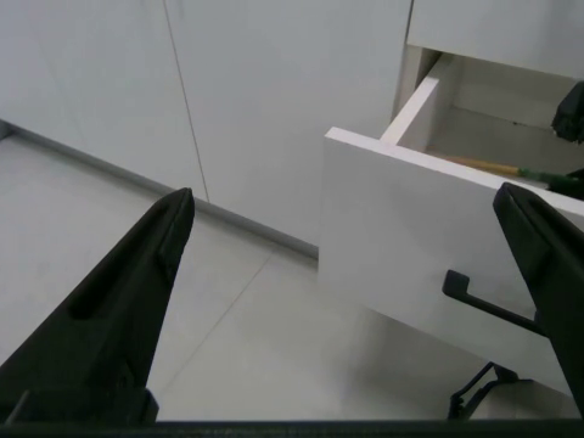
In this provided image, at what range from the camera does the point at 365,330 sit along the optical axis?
75.2 cm

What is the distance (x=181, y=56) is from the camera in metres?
0.676

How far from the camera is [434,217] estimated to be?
1.053 feet

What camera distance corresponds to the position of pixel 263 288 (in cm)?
82.9

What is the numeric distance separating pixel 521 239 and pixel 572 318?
30mm

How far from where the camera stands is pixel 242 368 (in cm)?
72.1

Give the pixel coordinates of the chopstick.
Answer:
(503,168)

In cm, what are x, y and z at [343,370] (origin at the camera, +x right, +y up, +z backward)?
(9.7, -27.8, -70.5)

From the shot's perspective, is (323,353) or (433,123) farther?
(323,353)

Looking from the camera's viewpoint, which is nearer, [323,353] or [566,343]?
[566,343]

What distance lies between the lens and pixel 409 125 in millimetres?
418

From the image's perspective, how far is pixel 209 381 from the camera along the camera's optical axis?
711 mm

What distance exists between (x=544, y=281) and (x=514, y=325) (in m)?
0.297

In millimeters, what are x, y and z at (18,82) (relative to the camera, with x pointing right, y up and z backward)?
(-644, 324, -979)

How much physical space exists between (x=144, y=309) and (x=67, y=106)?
100.8cm

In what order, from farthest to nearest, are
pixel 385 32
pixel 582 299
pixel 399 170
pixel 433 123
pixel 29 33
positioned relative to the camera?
pixel 29 33, pixel 433 123, pixel 385 32, pixel 399 170, pixel 582 299

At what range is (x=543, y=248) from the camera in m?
0.100

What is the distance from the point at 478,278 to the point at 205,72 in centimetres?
54.4
